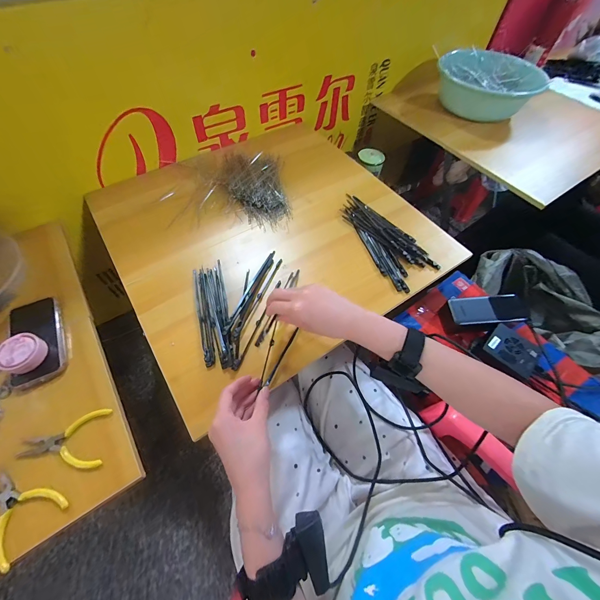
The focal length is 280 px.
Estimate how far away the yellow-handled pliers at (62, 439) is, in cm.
40.1
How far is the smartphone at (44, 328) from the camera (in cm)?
47.1
